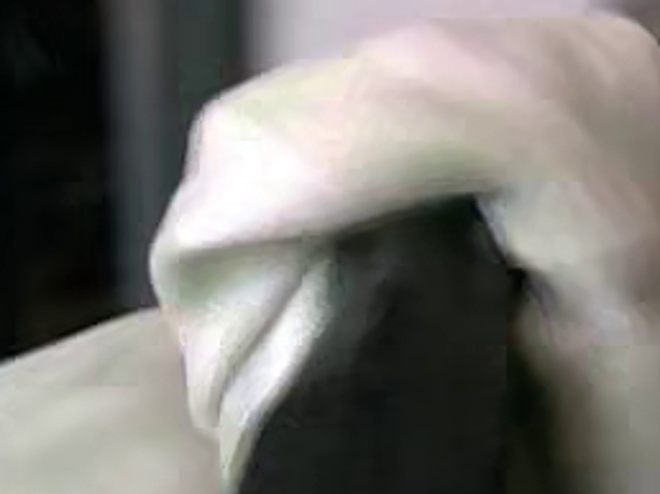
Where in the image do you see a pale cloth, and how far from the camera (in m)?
(456,129), 0.074 m

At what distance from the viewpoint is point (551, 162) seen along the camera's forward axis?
0.071 meters

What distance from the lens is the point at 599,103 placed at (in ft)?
0.261

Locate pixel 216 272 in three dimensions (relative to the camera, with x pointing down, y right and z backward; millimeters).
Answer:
(2, -9, -89)

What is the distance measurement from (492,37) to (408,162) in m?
0.018

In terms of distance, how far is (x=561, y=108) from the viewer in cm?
7.7

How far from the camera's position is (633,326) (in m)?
0.065

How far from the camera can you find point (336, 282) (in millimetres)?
74

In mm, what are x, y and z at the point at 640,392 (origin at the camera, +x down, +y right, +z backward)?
(9, 19, -64)

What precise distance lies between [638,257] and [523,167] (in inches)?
0.40

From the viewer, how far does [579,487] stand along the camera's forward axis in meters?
0.067

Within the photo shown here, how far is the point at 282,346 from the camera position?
0.276 ft

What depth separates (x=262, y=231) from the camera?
82 millimetres
